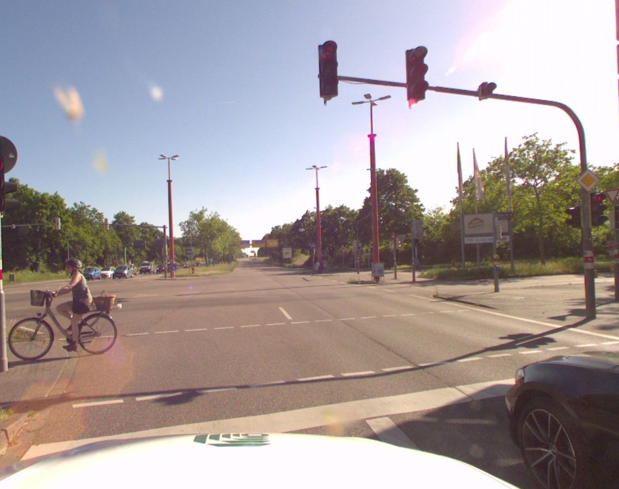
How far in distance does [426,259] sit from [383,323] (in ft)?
196

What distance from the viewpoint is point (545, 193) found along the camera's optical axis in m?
42.4

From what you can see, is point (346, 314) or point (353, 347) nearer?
point (353, 347)

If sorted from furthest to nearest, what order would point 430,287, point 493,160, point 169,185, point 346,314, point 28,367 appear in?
point 169,185, point 493,160, point 430,287, point 346,314, point 28,367

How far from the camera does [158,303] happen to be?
16.9m

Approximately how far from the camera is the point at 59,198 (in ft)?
200

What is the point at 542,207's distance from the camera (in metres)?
41.0

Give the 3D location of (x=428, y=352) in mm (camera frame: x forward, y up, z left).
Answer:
(8005, -1778, -1879)

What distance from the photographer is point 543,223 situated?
41290 millimetres

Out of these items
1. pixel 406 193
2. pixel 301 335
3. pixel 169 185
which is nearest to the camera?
pixel 301 335

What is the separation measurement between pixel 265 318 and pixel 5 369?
716cm

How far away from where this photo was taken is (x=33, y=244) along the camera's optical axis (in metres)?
62.9

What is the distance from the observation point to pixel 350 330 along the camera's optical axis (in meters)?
10.4

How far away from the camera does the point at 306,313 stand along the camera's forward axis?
1378cm

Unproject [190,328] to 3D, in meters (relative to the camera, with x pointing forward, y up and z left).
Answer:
(10.57, -1.99, 2.87)

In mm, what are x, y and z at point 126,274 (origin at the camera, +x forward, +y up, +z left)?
(47963, -3255, 20317)

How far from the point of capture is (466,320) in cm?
1228

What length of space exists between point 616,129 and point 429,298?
871 centimetres

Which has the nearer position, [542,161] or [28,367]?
[28,367]

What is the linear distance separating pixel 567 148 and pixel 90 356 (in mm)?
40308

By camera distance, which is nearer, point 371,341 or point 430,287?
point 371,341

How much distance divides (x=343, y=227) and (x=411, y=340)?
66.6m

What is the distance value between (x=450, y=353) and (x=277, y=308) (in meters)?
7.65
